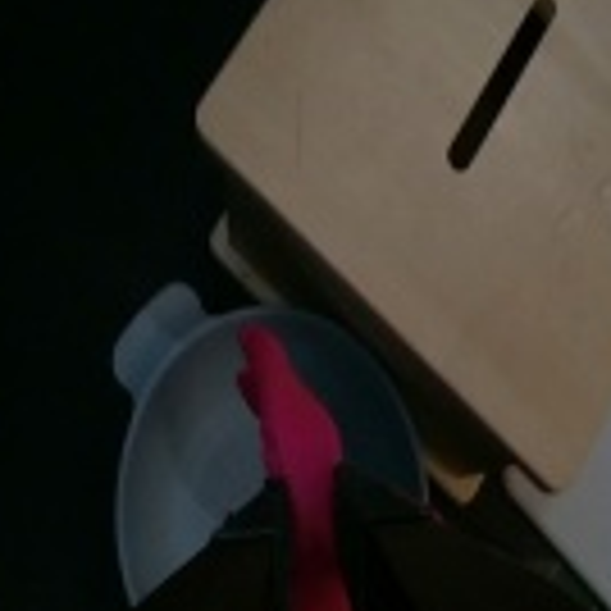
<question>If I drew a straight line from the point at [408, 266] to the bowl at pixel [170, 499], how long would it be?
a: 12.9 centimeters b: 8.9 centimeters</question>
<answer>a</answer>
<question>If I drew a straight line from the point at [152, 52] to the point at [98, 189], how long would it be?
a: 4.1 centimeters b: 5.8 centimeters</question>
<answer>b</answer>
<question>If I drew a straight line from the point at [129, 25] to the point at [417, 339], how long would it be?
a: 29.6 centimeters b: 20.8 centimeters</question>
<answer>b</answer>
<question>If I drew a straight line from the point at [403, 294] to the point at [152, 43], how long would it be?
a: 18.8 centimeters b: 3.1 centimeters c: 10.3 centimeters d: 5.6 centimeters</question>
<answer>a</answer>
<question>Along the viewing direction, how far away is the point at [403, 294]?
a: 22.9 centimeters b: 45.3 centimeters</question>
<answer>a</answer>
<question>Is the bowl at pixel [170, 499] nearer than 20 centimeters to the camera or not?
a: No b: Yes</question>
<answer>a</answer>
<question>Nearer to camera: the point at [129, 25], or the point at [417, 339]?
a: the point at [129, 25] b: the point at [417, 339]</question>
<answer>b</answer>
